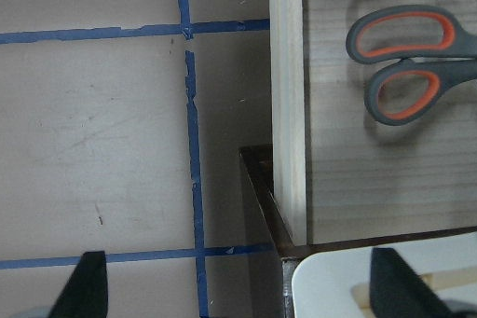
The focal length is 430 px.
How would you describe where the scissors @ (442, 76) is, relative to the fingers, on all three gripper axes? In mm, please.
151 to the right; 62 up; 144 forward
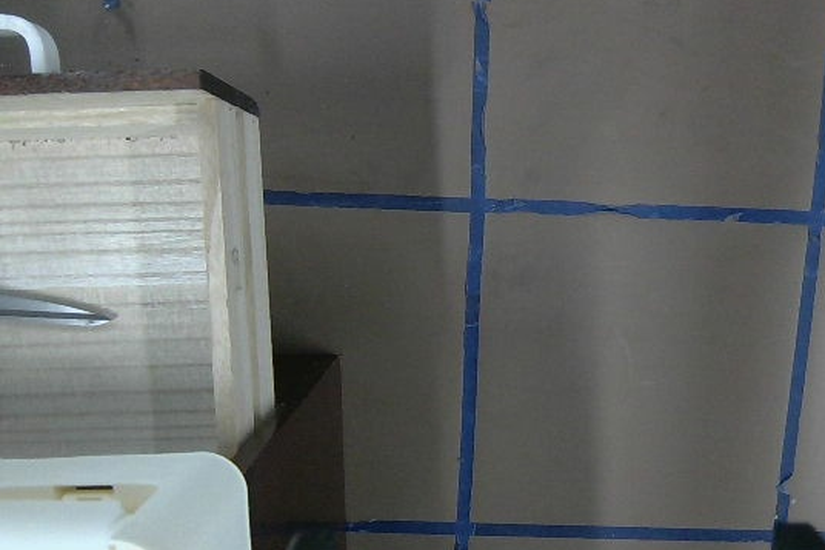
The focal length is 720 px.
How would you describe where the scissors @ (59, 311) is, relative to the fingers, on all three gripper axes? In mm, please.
245 to the left; 19 up; 223 forward
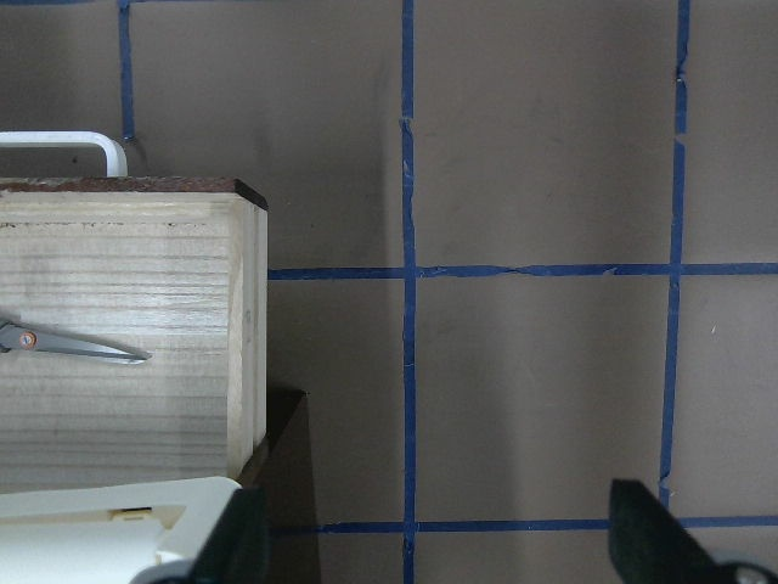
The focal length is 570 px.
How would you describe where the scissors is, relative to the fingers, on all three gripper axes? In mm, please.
273 to the left; 2 up; 233 forward
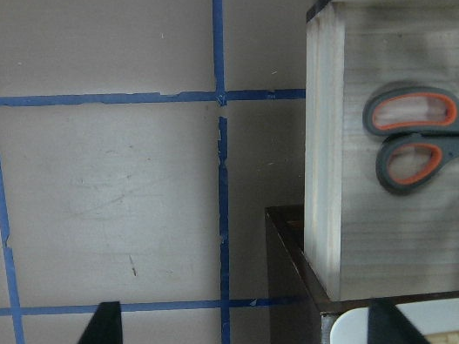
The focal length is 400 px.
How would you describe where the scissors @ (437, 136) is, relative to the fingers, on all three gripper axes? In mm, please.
161 to the right; 63 up; 160 forward
